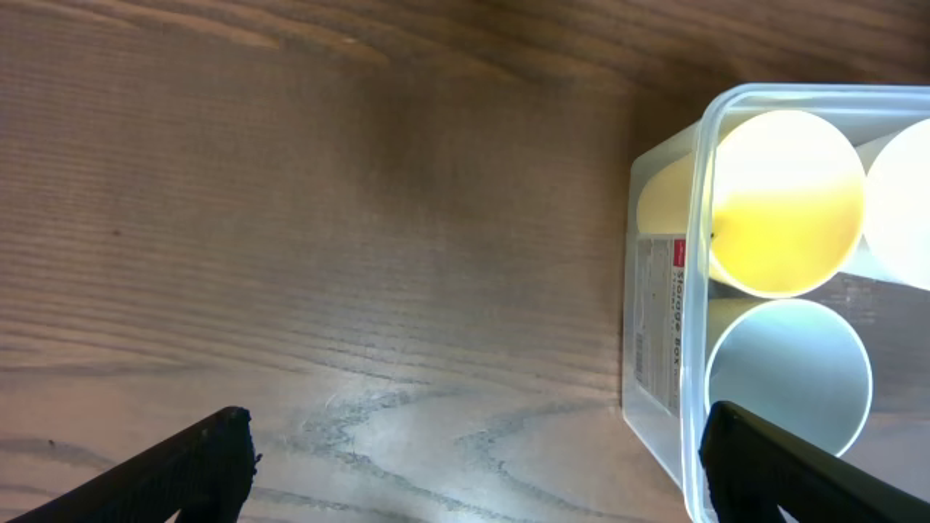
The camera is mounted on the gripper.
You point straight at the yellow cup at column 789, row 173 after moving 15 centimeters to the right and 1 centimeter up.
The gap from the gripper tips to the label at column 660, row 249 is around 16 centimeters.
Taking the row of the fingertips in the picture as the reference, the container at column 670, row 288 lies above it.
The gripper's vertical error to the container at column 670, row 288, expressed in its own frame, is 3 centimeters down.
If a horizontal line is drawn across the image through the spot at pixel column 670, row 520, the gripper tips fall above it.
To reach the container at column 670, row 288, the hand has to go right.
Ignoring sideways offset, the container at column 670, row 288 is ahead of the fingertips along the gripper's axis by 11 centimeters.
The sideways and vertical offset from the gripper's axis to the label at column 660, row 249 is 9 centimeters to the right and 2 centimeters down.
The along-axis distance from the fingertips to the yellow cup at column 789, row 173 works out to 14 centimeters.
